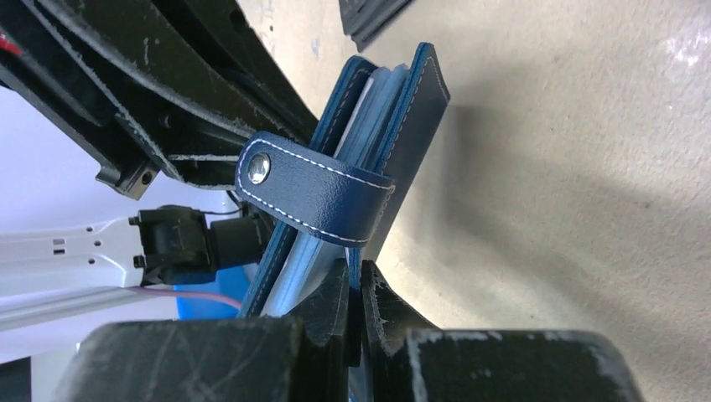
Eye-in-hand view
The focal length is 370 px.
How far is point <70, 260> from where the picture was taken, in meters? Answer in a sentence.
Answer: The depth of point <70, 260> is 0.343 meters.
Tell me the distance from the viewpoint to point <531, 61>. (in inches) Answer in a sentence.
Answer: From the lens, point <531, 61> is about 5.2 inches away.
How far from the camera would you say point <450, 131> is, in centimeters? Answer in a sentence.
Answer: In this image, the depth of point <450, 131> is roughly 17.3 centimeters.
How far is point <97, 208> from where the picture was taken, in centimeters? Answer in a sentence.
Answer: Point <97, 208> lies at roughly 62.8 centimeters from the camera.
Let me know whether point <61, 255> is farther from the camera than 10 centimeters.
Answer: Yes.
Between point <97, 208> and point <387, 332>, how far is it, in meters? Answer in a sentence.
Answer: The 3D distance between point <387, 332> and point <97, 208> comes to 0.724 meters.
